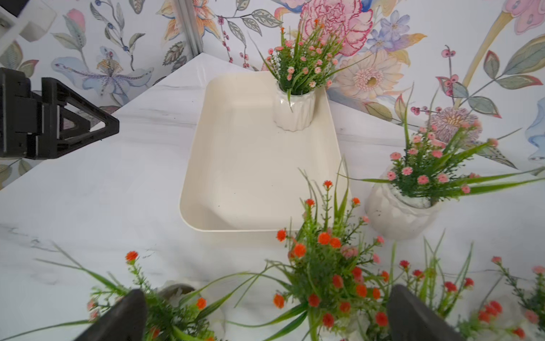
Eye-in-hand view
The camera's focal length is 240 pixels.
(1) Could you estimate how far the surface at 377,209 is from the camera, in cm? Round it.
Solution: Maybe 39 centimetres.
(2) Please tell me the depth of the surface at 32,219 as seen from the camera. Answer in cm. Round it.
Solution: 42 centimetres.
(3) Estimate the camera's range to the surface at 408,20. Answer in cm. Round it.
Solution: The camera is 42 centimetres from the surface at 408,20.
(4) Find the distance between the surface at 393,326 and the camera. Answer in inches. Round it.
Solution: 4 inches, roughly.
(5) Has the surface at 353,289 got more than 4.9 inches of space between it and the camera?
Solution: yes
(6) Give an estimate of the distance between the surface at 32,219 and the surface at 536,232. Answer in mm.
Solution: Roughly 861 millimetres.
